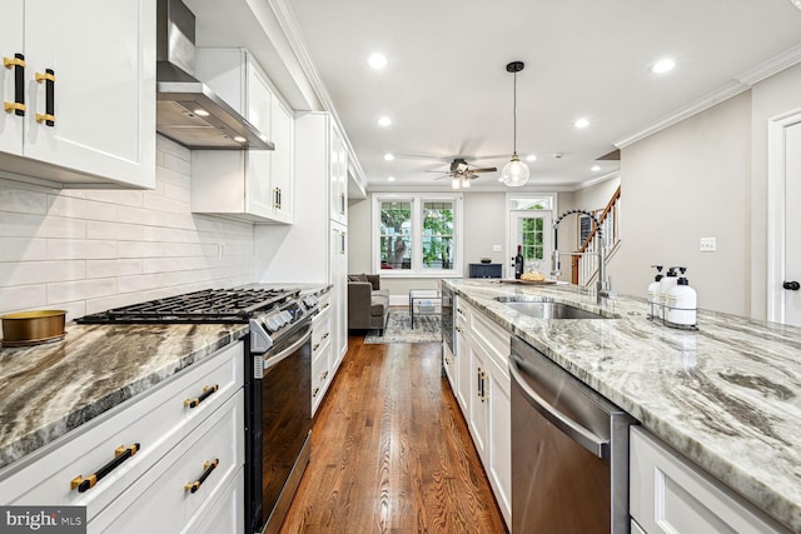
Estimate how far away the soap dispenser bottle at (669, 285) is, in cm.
144.6
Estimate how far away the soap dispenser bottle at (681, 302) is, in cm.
125.3
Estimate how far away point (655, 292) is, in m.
1.47
